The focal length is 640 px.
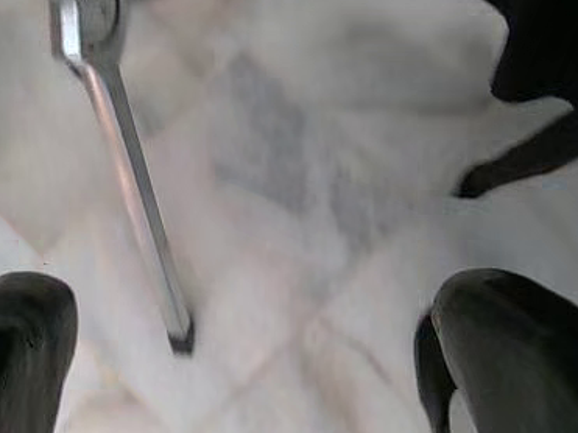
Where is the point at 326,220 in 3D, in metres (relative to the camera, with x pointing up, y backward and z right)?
(-0.005, -0.663, 0.037)

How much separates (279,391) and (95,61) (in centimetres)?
38.7

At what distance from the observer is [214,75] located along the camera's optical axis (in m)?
0.712

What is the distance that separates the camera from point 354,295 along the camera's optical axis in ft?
2.118

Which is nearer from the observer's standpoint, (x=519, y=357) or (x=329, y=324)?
(x=519, y=357)

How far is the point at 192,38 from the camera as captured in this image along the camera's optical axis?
0.725 metres

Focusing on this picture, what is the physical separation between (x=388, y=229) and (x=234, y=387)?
0.226 metres

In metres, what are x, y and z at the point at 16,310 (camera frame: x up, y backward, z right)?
(-0.012, -0.077, -0.035)

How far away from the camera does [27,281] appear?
3.45 inches

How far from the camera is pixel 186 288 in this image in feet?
2.191

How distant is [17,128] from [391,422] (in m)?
0.544

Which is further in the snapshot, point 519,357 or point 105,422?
point 105,422

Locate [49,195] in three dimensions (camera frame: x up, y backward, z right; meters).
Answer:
(0.025, -0.716, -0.281)

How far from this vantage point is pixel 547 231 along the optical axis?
0.632m

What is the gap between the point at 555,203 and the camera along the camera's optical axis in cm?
63.6

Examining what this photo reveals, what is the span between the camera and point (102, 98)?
0.414m

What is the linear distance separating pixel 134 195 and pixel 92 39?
13.6 cm

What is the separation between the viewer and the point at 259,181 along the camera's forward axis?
681 millimetres

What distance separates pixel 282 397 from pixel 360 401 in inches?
3.07

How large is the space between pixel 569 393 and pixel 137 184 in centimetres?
42.9

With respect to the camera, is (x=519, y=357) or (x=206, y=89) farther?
(x=206, y=89)
